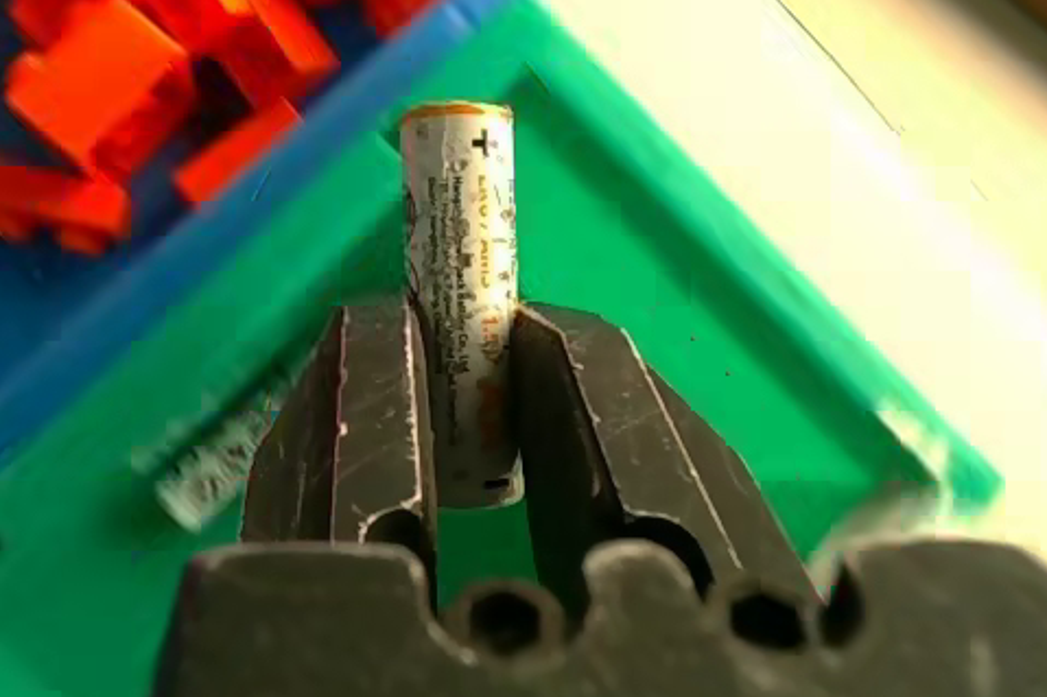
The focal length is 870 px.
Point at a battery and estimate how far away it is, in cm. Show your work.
Pixel: (457, 143)
Opposite edges: (455, 103), (470, 507)
Size in pixels = sqrt((470 - 455)**2 + (507 - 103)**2) = 404 px
Physical size ~ 4.9 cm
Depth = focal length * physical size / size in pixels = 870 * 4.9 / 404 = 10.6 cm
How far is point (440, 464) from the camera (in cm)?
10.4
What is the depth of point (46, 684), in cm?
15.5
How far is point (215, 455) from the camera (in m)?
0.157
